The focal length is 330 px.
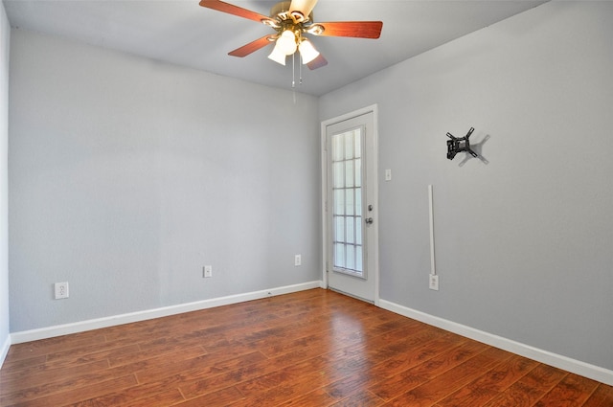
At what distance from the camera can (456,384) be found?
6.32 feet

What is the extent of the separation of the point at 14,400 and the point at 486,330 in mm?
3035

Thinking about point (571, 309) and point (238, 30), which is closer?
point (571, 309)

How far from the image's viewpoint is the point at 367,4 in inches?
85.7

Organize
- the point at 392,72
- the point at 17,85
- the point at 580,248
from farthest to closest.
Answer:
the point at 392,72 > the point at 17,85 > the point at 580,248

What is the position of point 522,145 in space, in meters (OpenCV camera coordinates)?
(1.52, -0.41, 2.31)

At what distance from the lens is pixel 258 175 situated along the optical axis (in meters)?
3.70

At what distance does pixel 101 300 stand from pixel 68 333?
1.06ft

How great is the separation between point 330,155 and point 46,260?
9.64 ft

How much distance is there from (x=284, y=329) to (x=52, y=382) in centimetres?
156

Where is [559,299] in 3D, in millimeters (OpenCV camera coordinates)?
(1656, 626, 2143)

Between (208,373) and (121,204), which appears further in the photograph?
(121,204)

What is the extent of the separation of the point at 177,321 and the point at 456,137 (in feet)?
9.56

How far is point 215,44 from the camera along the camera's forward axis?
2.77 m

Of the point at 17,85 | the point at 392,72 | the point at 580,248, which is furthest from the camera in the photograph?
the point at 392,72

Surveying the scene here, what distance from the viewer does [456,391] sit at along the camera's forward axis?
186cm

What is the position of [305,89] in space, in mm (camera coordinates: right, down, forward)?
(-17, -1356, 3900)

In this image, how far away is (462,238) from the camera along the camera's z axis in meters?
2.67

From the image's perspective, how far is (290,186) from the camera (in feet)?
13.0

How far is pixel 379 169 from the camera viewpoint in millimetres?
3346

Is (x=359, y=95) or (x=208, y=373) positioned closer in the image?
(x=208, y=373)

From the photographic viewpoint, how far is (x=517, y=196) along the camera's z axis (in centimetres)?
234

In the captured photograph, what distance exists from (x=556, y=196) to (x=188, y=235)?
3.03 metres
